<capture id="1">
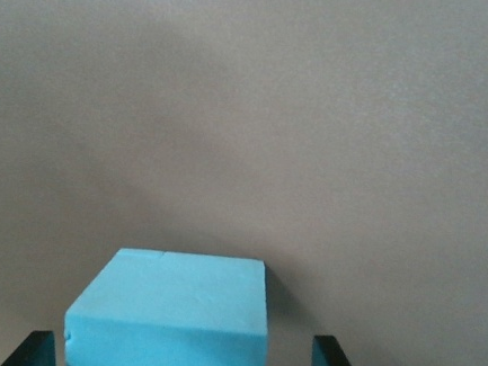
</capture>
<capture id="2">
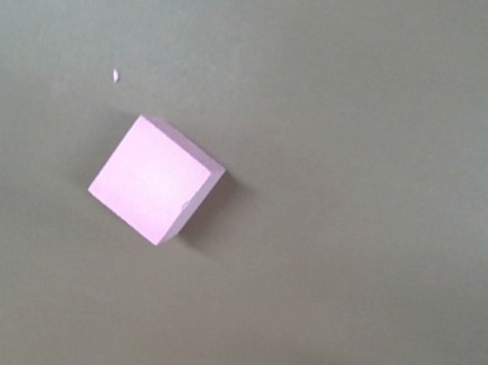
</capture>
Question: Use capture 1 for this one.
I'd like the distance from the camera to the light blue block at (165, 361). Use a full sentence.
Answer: From the lens, the light blue block at (165, 361) is about 124 mm away.

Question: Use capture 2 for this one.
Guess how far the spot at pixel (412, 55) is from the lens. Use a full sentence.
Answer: The photo places the spot at pixel (412, 55) at a depth of 403 mm.

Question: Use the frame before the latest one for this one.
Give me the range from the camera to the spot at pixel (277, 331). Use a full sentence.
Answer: Along the camera's viewing axis, the spot at pixel (277, 331) is 187 mm out.

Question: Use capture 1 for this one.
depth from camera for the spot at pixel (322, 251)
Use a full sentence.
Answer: The spot at pixel (322, 251) has a depth from the camera of 179 mm.

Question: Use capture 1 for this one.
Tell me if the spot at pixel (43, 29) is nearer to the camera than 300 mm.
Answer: yes

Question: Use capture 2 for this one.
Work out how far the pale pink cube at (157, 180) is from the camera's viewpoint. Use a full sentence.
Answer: The distance between the camera and the pale pink cube at (157, 180) comes out to 364 mm.

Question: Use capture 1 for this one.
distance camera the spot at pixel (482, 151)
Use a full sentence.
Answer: The distance from the camera to the spot at pixel (482, 151) is 170 mm.

